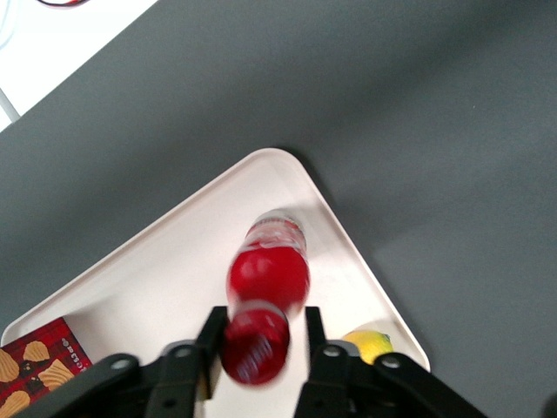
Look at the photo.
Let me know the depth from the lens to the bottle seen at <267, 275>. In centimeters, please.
Maybe 16.0 cm.
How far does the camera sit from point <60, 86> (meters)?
Maybe 0.320 m.
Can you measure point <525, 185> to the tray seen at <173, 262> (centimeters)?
It's about 32.2 cm.
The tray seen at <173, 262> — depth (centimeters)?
The camera is 32.3 cm from the tray seen at <173, 262>.
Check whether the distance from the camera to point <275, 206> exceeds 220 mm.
yes
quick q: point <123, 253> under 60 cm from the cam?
yes
